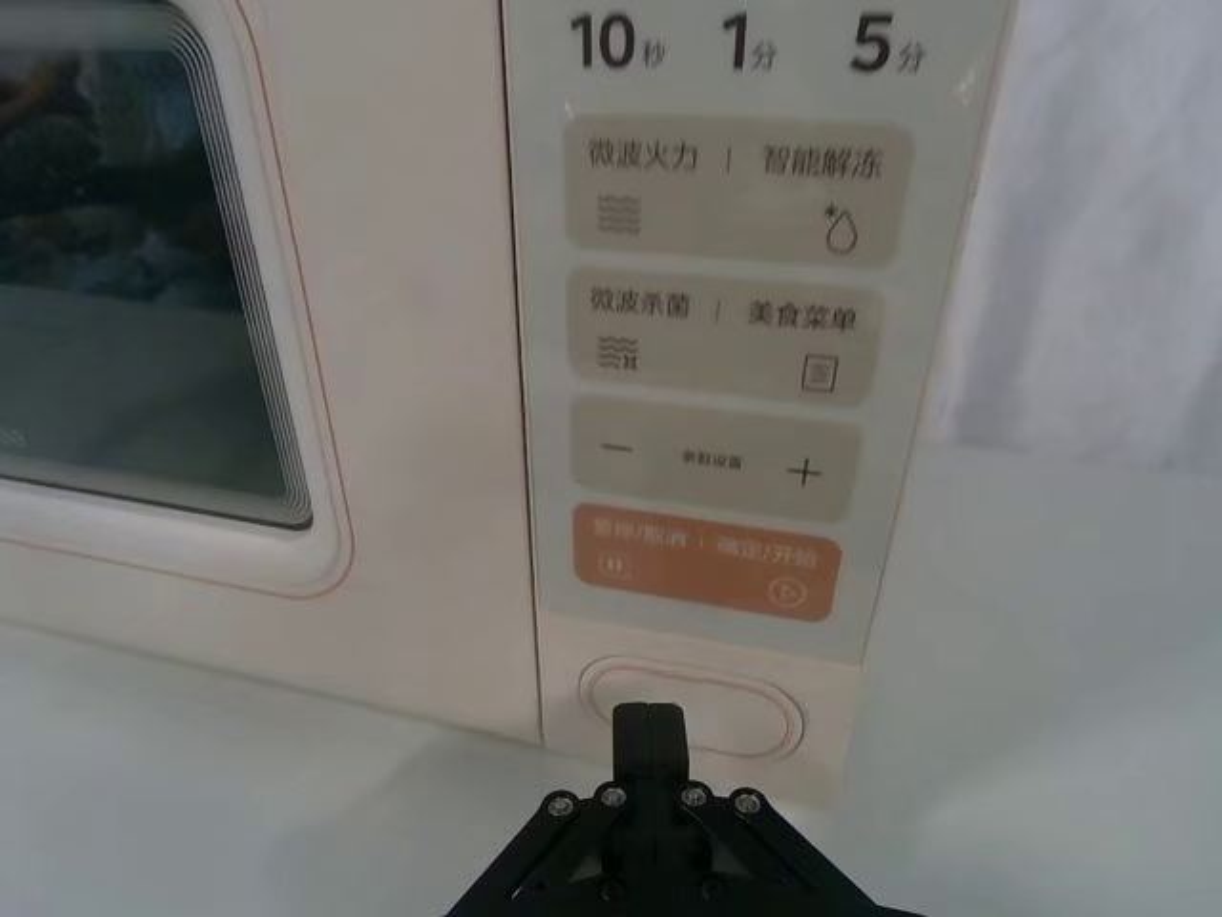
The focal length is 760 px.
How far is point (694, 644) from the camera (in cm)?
17.7
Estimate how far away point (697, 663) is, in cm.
17.9
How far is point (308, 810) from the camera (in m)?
0.21
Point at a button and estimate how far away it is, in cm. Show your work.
Position in the image: (739, 717)
Edges: (581, 680), (802, 733)
Apparent size = √((802 - 581)² + (733 - 680)²) = 227 px
Physical size ≈ 5.6 cm
Depth = focal length · physical size / apparent size = 760 · 5.6 / 227 = 18.7 cm
